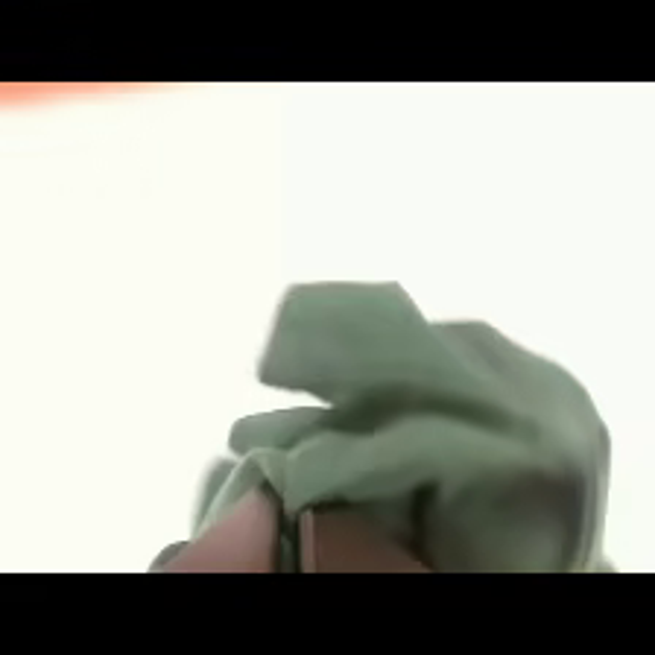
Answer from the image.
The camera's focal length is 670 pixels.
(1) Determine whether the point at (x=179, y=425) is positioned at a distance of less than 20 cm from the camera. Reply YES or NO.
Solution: NO
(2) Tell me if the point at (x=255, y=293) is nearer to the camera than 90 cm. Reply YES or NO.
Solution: YES
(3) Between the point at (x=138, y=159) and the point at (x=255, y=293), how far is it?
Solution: 13.1 cm
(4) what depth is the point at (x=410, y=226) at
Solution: 45.2 cm
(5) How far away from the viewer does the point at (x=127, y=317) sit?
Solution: 45.8 cm
